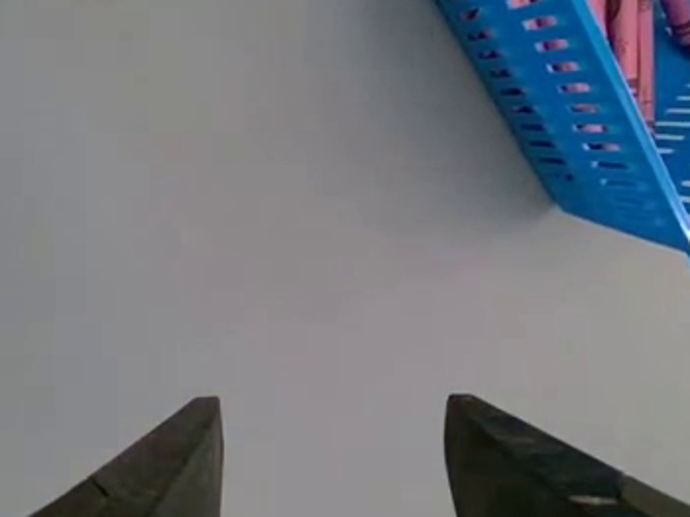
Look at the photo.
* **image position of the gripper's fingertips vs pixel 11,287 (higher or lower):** lower
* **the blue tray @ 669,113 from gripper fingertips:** 8.3 inches
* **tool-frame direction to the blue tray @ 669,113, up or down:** up
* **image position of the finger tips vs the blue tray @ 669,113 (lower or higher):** lower
